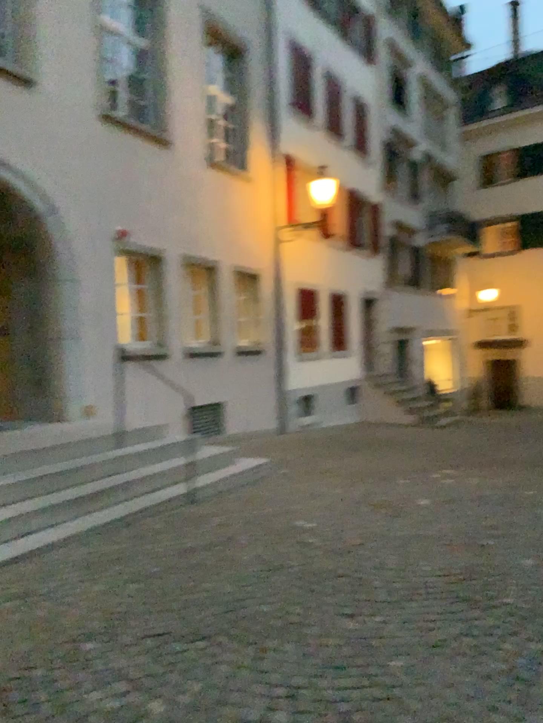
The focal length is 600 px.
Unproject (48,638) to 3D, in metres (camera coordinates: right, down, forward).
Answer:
(-1.08, 1.38, 2.93)

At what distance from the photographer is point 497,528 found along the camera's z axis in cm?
491

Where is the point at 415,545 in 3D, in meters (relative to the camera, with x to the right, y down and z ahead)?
(1.09, 1.43, 4.52)

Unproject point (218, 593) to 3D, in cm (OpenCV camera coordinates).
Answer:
(-31, 141, 356)

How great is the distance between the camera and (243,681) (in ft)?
8.58

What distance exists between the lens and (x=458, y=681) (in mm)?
2668

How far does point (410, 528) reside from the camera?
4.94 m

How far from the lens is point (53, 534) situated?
4395 millimetres

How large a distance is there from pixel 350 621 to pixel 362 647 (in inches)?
11.1

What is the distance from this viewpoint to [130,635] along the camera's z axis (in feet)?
9.82

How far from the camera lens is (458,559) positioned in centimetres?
423

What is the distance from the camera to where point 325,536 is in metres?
4.72

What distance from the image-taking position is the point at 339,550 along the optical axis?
4398 mm

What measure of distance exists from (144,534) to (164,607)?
1310 mm
